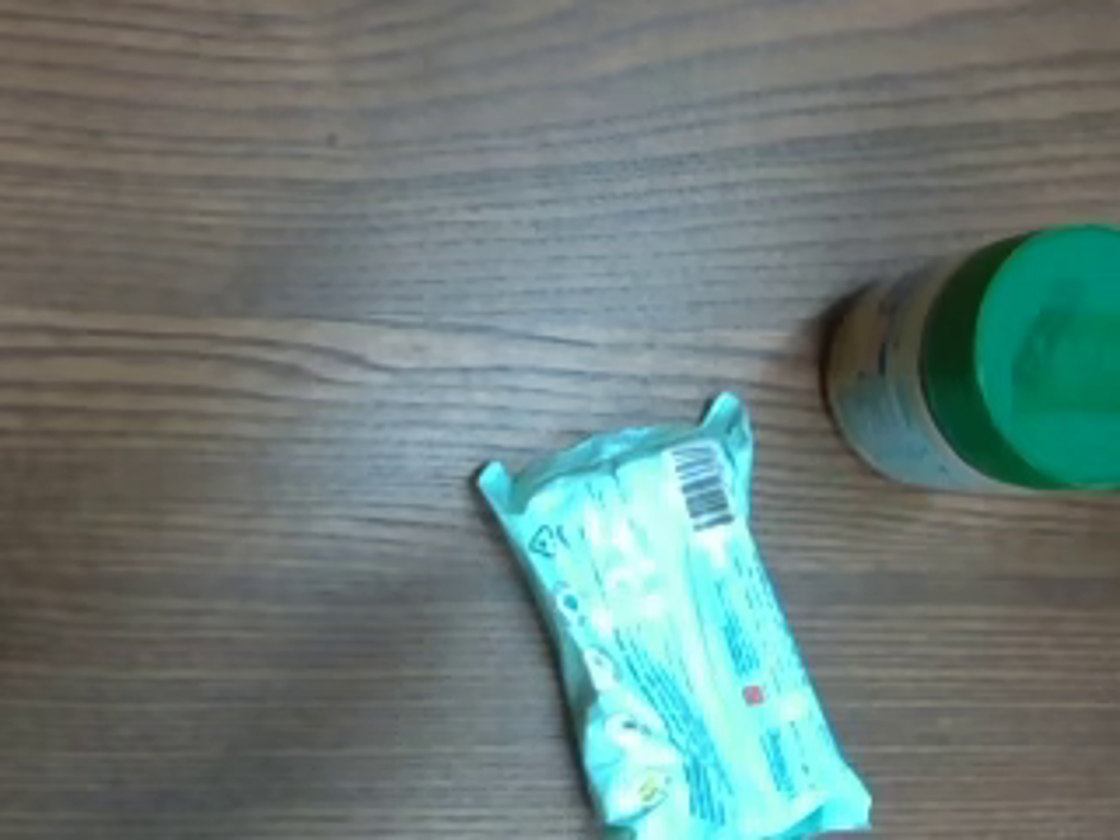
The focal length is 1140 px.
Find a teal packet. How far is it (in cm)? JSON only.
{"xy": [719, 771], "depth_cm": 30.9}
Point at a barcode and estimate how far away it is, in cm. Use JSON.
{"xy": [694, 460], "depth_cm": 32.0}
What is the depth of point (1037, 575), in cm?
36.2
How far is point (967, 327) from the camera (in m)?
0.28
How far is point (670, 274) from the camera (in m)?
0.35
